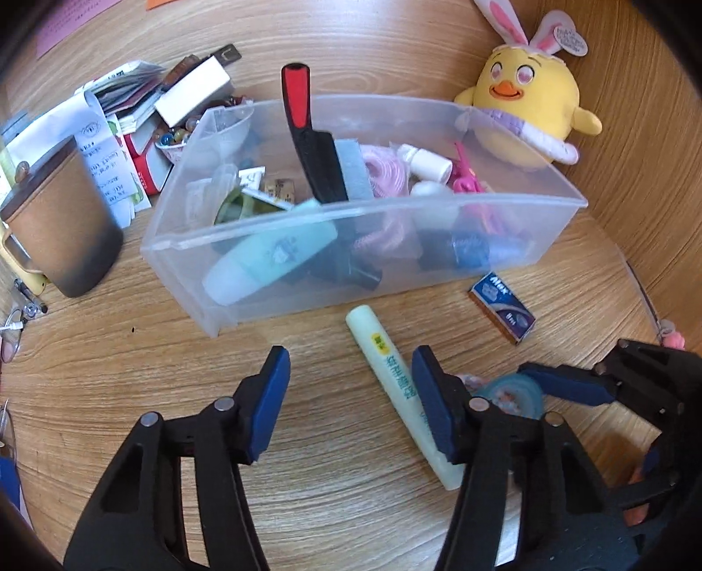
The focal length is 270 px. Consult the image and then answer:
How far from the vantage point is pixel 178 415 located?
0.367 feet

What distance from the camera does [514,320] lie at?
15.1 centimetres

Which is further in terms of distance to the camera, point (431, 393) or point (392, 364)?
point (392, 364)

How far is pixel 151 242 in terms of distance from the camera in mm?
78

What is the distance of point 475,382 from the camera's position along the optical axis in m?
0.128

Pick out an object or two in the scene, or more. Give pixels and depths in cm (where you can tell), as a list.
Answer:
- pale tube (386,374): 12.4 cm
- clear bin (364,207)

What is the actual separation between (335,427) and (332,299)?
7.0 centimetres

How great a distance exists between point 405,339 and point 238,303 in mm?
93

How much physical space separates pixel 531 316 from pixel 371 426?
0.418 ft

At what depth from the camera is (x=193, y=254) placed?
0.089 metres

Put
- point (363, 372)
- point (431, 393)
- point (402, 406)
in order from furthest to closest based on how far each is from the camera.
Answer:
point (363, 372) > point (402, 406) > point (431, 393)

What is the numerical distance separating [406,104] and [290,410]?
10.05 inches

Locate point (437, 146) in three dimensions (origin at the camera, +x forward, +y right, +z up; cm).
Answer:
(25.1, 9.2, 14.7)

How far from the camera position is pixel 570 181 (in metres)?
0.280

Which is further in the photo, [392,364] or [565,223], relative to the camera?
[565,223]

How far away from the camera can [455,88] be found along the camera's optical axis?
0.300m

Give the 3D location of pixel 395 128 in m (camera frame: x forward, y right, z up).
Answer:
(0.224, 0.043, 0.148)

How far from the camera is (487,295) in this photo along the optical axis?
16.1 centimetres
